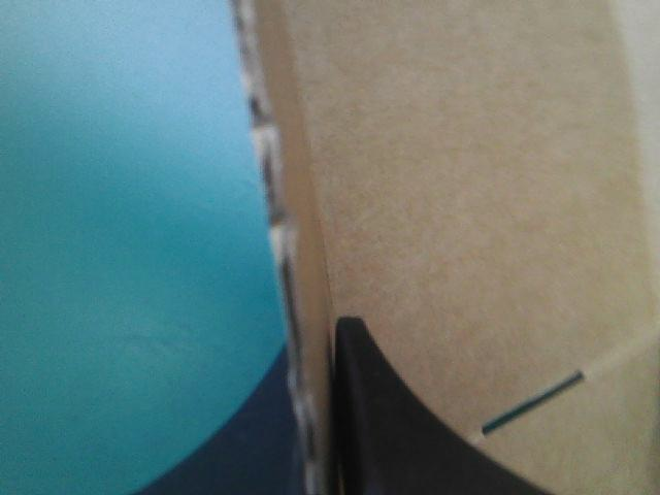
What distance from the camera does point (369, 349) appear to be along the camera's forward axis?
100mm

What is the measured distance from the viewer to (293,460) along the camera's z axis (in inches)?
2.55

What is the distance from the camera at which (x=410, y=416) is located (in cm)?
7.7

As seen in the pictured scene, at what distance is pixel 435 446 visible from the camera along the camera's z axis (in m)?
0.069

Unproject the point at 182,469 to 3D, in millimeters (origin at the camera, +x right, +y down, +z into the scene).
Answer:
(-18, 30, 63)

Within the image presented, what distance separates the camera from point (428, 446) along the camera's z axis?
0.225 feet

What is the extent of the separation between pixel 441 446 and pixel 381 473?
0.038 feet

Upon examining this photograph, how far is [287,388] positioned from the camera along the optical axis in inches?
3.37

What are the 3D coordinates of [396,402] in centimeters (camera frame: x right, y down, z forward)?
(1.1, 2.9, 8.1)

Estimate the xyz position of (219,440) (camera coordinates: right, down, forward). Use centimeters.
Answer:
(-1.5, 3.0, 7.1)

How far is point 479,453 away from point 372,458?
0.014 meters

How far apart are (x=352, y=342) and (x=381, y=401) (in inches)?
0.83

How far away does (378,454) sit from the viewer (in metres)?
0.066

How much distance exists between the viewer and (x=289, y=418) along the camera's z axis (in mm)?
76

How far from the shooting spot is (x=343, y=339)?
0.103 metres
